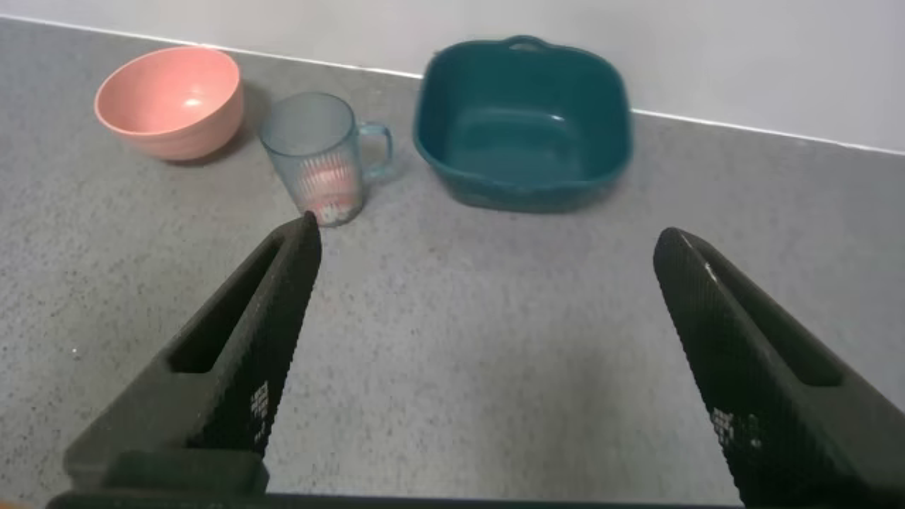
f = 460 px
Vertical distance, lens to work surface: 38.0 centimetres
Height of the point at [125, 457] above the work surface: 31.2 centimetres
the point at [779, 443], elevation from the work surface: 29.9 centimetres
